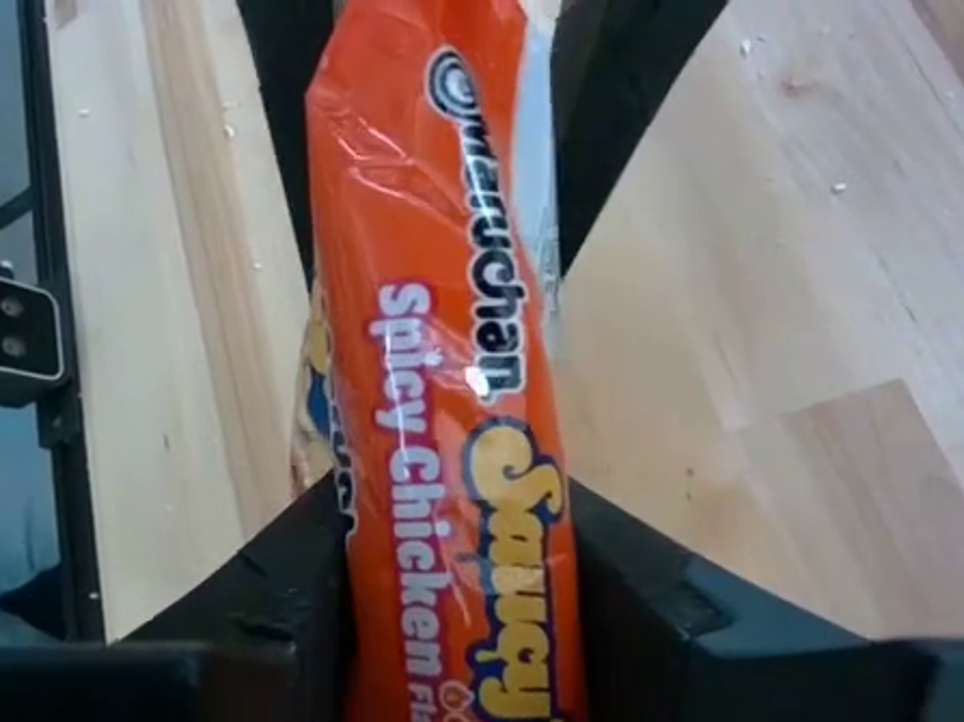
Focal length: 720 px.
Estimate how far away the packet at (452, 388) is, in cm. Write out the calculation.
Physical size ~ 2.5 cm
Edge pixels: (328, 395), (552, 383)
Apparent size = sqrt((552 - 328)**2 + (395 - 383)**2) = 224 px
Depth = focal length * physical size / apparent size = 720 * 2.5 / 224 = 8.0 cm
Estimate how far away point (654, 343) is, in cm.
20.6
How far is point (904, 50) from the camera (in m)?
0.192
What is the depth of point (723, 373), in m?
0.196
